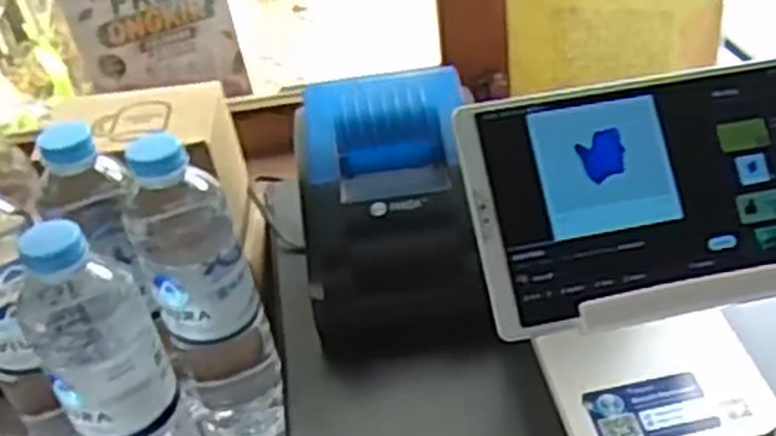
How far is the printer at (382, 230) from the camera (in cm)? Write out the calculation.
Endpoints: (368, 76), (404, 351)
Actual size: about 18.5 cm
Apparent size = sqrt((404 - 368)^2 + (351 - 76)^2) = 277 px
Focal length: about 900 px
Distance from the camera = focal length * actual size / apparent size = 900 * 18.5 / 277 = 60.1 cm
